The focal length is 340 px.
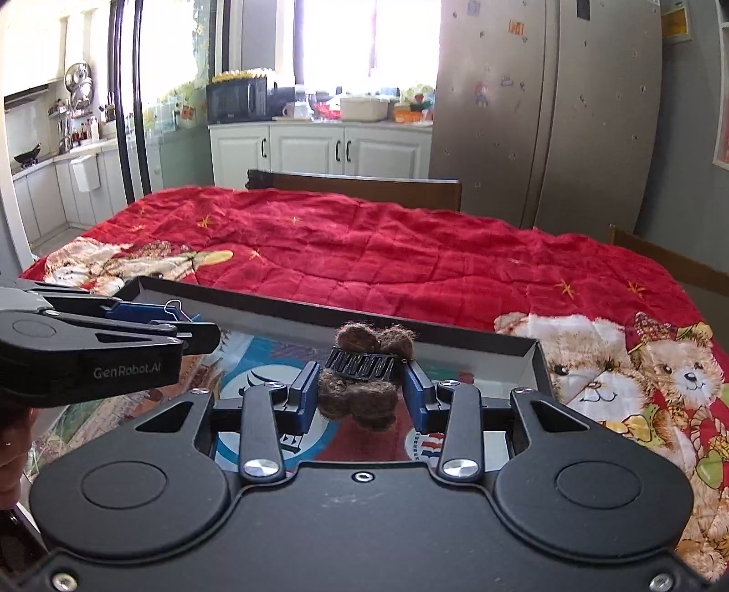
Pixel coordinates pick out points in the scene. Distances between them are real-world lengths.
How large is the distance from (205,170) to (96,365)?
2.329 meters

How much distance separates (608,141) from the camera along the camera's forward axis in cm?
94.5

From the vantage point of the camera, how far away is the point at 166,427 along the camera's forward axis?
70mm

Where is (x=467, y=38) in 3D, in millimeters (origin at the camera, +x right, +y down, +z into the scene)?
(377, -887, 935)

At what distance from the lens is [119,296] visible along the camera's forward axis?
0.230 m

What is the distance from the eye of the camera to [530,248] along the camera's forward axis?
40.9 cm

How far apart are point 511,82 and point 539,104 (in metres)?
0.132

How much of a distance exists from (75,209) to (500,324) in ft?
11.986

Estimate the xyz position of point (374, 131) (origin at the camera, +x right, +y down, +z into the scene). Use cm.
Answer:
(5.9, -77.3, 157.0)

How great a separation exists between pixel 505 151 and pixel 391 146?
0.634 m

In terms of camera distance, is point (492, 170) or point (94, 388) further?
point (492, 170)

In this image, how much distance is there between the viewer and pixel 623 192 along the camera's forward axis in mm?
1010

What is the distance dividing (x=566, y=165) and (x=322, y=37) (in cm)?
172.3

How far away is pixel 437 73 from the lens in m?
1.039

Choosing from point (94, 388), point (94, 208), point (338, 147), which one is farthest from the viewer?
point (94, 208)

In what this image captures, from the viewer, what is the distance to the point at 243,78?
62.92 inches

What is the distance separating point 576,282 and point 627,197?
43.57 inches

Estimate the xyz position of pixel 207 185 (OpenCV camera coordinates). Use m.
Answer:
(-1.066, -0.702, 2.106)

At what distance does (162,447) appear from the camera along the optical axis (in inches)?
2.16

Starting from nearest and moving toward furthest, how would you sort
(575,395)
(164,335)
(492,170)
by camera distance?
(164,335)
(575,395)
(492,170)

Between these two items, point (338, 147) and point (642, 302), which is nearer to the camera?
point (642, 302)

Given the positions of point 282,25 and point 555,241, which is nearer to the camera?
point 555,241

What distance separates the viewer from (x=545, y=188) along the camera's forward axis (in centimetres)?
112.3
